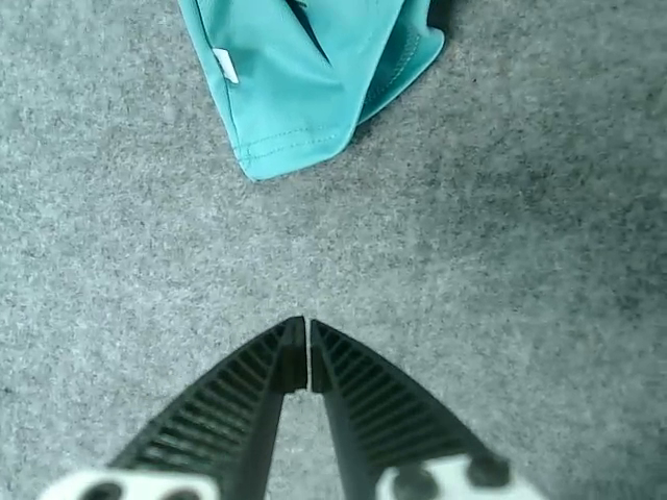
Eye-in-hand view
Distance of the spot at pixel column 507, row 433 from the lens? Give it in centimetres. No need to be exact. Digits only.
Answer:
21
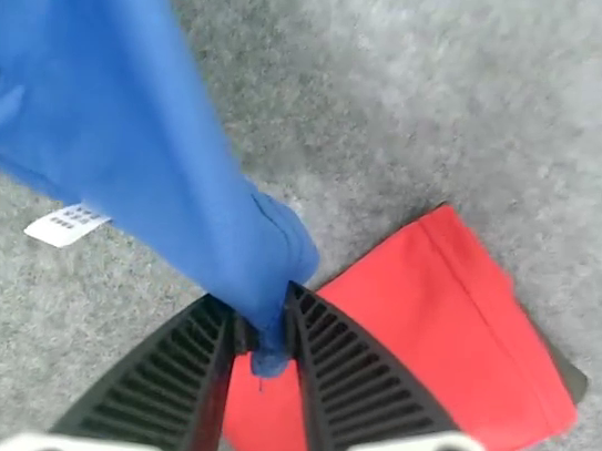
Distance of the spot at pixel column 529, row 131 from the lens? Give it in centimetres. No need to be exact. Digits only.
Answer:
31
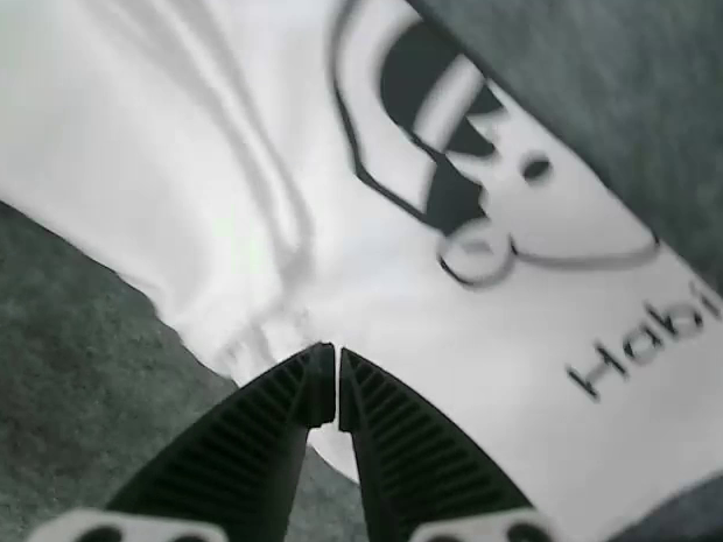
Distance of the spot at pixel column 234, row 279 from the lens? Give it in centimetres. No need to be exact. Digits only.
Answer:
19
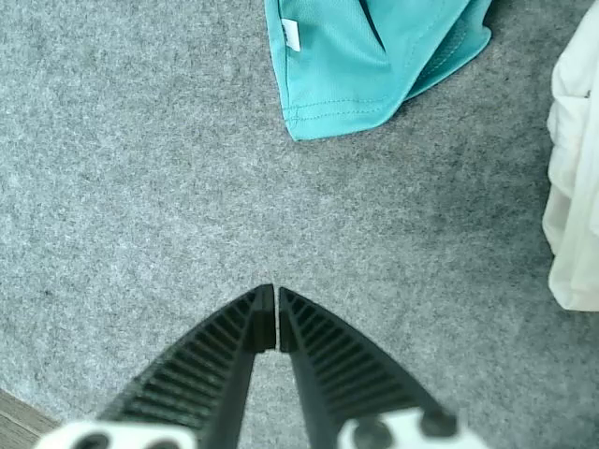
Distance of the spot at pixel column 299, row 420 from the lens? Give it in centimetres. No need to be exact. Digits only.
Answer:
24
